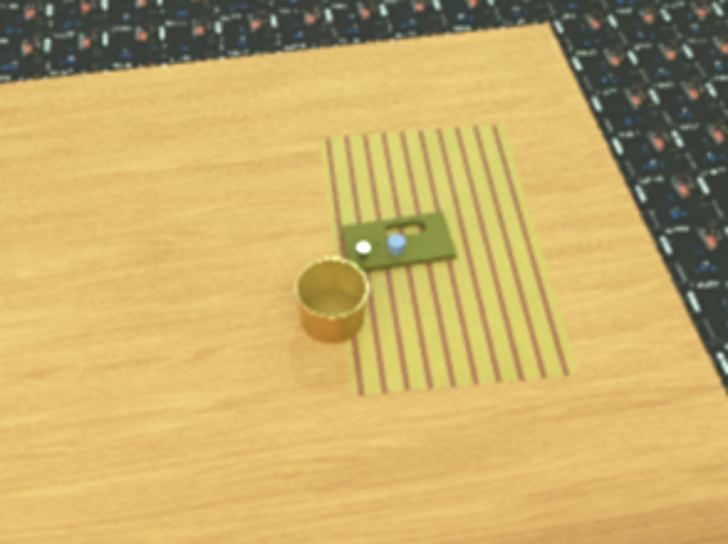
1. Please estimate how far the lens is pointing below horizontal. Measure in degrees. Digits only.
54
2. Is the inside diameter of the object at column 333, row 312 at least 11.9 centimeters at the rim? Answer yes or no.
no
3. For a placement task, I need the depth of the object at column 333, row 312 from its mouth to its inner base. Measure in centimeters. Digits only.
5.9
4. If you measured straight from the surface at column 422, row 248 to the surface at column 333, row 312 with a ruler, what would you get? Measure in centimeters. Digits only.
15.2
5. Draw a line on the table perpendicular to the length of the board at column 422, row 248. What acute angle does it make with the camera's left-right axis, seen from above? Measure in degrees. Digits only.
77
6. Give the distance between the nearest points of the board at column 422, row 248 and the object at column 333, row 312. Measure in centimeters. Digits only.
2.8
